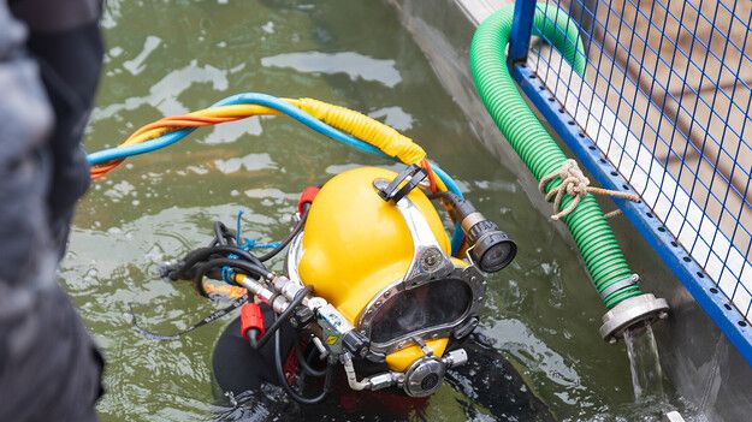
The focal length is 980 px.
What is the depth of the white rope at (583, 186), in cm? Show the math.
Opposite edges: (551, 218), (639, 197)
Real span ≈ 29.1 cm
Span in the image = √((639 − 551)² + (218 − 197)²) = 90 px
Depth = focal length × real span ÷ span in the image = 980 × 29.1 ÷ 90 = 316.9 cm
